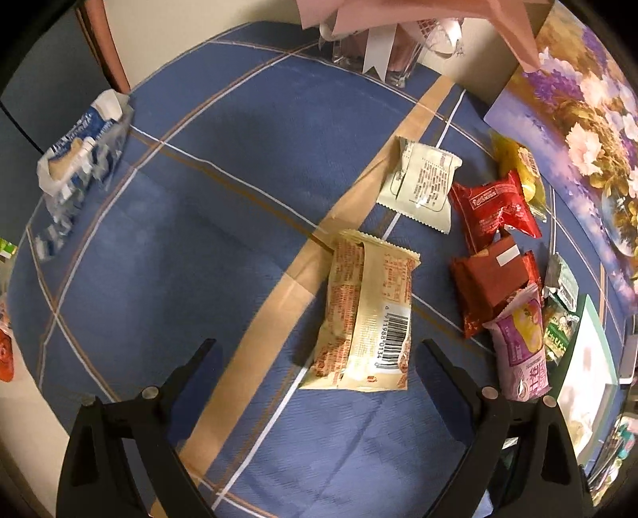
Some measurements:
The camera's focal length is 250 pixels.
The camera is separated from the surface at (253, 337) by 16 centimetres.
The surface at (433, 167) has a depth from the camera of 18 centimetres.
The scene depth at the surface at (240, 415) is 14 centimetres.
